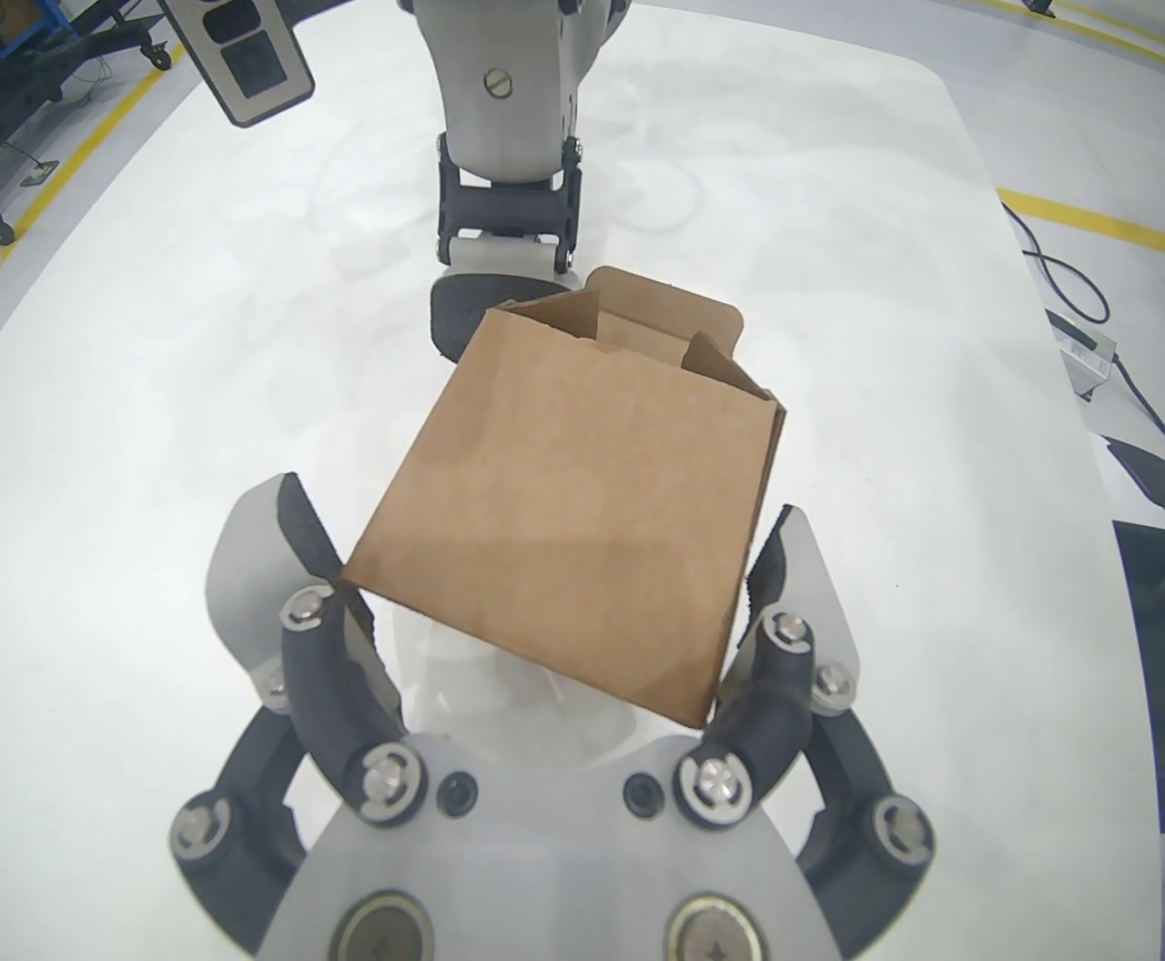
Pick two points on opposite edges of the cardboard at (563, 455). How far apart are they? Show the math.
Physical span ≈ 8.3 cm
Edges: (436, 402), (752, 534)
Span in the image = √((752 - 436)² + (534 - 402)²) = 342 px
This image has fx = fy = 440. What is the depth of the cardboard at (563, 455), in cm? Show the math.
Depth = focal length × physical span / span in the image = 440 × 8.3 / 342 = 10.7 cm
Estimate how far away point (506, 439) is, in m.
0.10
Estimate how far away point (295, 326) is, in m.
0.22
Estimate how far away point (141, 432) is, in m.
0.19
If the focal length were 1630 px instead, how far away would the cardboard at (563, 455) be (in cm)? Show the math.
Depth = focal length × physical span / span in the image = 1630 × 8.3 / 342 = 39.6 cm
